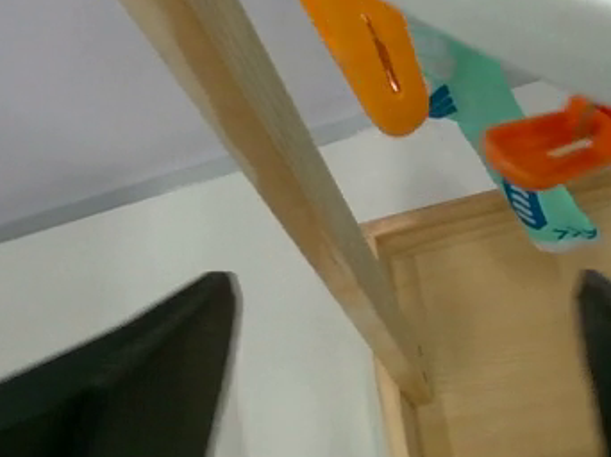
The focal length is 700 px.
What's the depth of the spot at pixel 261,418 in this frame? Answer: 23 inches
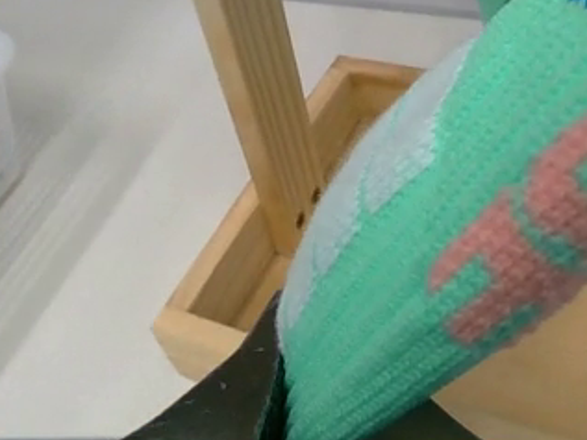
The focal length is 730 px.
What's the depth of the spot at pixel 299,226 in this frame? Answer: 18 inches
